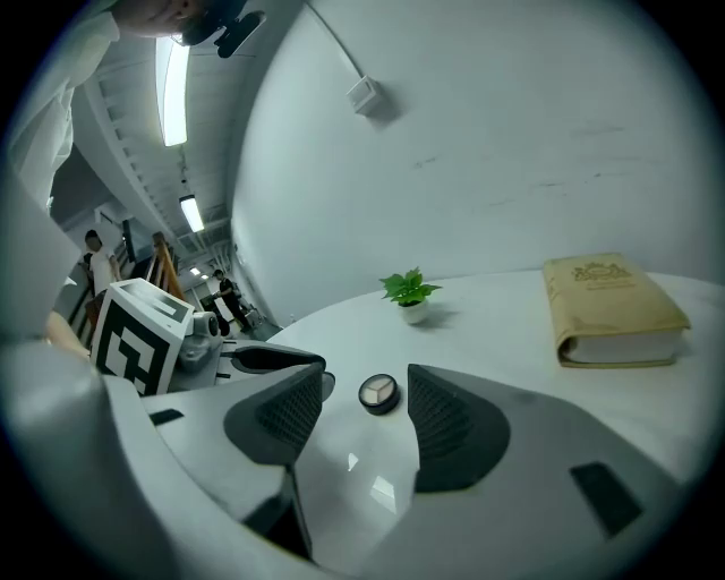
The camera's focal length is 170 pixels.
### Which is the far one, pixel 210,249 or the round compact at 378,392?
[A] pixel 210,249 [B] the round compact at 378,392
A

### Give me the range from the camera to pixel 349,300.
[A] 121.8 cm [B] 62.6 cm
B

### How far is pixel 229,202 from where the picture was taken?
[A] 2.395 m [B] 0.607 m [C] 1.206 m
A

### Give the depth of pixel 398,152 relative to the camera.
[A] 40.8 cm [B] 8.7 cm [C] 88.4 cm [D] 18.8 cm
A

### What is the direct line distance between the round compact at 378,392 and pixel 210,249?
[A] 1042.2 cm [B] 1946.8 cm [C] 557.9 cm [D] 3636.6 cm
C

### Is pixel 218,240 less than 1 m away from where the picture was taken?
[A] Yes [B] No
B

